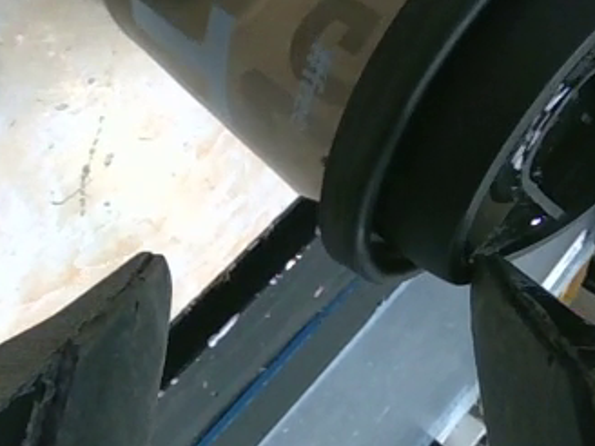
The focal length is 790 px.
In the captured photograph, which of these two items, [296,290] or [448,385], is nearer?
[296,290]

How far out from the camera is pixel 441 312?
564 mm

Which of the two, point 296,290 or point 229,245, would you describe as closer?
point 229,245

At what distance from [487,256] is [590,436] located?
57 millimetres

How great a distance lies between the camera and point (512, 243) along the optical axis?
144 mm

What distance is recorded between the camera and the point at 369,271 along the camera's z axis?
0.138 m

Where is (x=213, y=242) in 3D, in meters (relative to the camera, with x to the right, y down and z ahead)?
(-0.030, 0.007, 0.287)

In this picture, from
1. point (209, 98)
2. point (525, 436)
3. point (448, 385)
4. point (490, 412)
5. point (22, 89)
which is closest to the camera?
point (525, 436)

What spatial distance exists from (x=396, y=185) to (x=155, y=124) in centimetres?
11.8

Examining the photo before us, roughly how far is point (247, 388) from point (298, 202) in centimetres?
10.7

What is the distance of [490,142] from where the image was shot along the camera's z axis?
0.115 meters

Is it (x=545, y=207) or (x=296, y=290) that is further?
(x=296, y=290)

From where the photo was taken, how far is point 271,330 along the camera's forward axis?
1.192ft

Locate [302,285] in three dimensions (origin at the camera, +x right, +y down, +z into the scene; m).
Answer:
(0.002, 0.028, 0.361)

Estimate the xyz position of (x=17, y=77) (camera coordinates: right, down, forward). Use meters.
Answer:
(-0.064, -0.034, 0.179)

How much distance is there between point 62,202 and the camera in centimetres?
21.5

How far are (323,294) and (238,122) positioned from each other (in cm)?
24.3

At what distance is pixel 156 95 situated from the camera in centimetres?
21.9

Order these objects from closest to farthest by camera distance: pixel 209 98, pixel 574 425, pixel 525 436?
pixel 574 425 < pixel 525 436 < pixel 209 98

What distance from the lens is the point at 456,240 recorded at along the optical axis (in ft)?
0.408

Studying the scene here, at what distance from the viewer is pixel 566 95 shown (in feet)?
0.406

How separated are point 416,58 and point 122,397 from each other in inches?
2.59
